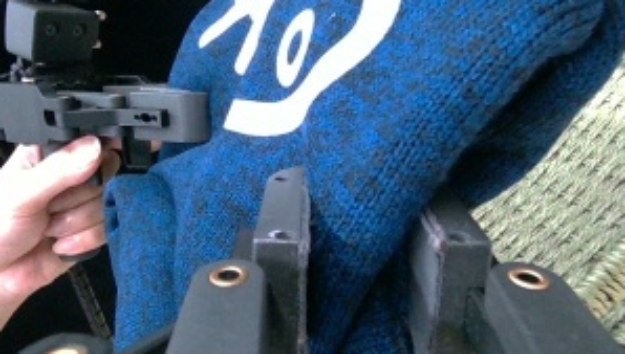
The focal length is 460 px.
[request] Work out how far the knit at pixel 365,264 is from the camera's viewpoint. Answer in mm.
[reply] 84 mm.
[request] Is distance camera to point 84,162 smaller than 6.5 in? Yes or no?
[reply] No.
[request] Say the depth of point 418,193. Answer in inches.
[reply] 3.2 in.
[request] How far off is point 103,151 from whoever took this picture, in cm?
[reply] 25.0 cm.
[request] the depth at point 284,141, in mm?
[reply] 128 mm.
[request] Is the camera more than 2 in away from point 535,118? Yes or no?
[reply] Yes.
